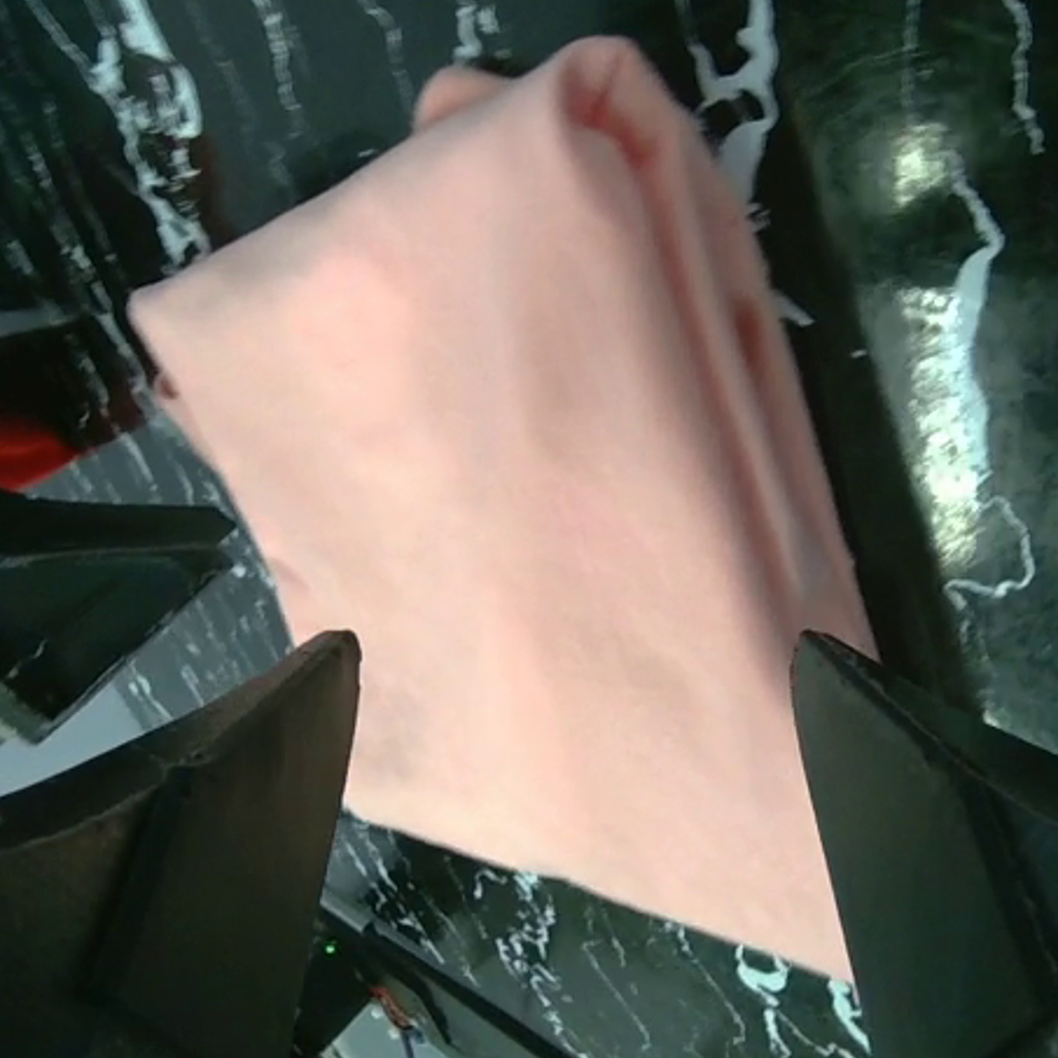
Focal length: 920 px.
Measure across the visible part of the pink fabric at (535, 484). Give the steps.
Real size ≈ 20.8 cm
Endpoints: (390, 155), (736, 939)
Size in the image = √((736 − 390)² + (939 − 155)²) = 857 px
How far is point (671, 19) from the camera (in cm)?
15.9
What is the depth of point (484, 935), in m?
0.497
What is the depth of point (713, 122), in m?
0.164
